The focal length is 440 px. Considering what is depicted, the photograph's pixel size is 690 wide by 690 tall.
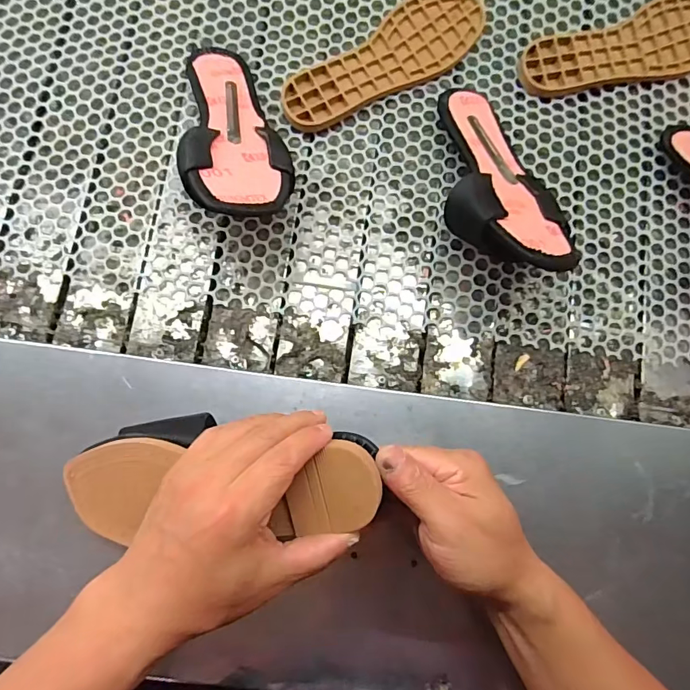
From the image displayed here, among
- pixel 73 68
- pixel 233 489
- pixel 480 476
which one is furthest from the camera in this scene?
pixel 73 68

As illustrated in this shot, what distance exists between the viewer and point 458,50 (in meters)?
0.462

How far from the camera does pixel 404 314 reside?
1.338 feet

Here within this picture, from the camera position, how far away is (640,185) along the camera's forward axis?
0.448 meters

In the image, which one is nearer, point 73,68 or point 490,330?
point 490,330

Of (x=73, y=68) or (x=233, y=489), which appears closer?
(x=233, y=489)

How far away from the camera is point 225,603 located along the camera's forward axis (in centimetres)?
21.0

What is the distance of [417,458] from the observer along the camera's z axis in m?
0.267

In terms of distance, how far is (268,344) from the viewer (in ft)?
1.305

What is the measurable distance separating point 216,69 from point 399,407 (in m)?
0.359

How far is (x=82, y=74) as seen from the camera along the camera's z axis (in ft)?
1.463

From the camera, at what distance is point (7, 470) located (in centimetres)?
34.0

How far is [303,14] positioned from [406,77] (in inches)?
5.05

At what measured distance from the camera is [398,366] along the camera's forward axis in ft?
1.294

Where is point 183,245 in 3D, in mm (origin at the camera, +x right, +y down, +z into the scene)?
(-150, -91, 414)

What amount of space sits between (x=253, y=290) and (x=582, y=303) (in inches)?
12.02

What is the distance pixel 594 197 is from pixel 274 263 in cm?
31.8

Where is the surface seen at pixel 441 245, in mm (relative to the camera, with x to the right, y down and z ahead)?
(91, -92, 422)

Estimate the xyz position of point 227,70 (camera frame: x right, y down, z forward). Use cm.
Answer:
(-11.2, -25.9, 43.7)

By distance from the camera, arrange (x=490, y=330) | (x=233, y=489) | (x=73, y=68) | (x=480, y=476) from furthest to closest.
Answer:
(x=73, y=68)
(x=490, y=330)
(x=480, y=476)
(x=233, y=489)

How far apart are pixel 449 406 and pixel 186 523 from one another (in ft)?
0.743

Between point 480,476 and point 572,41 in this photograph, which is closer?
point 480,476

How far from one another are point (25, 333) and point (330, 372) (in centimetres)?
27.3
